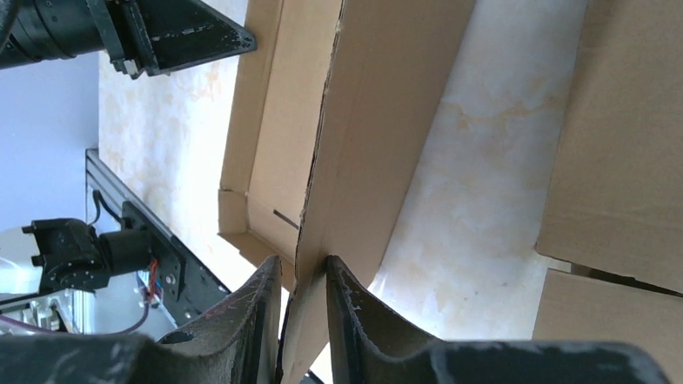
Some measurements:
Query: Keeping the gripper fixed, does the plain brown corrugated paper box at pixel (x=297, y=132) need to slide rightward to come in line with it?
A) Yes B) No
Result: A
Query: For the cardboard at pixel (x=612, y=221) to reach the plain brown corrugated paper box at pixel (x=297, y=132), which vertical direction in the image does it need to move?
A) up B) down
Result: A
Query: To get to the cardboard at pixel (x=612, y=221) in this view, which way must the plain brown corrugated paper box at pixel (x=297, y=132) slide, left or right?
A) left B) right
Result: B
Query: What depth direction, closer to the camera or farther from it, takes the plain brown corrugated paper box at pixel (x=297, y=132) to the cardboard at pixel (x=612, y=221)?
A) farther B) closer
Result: B
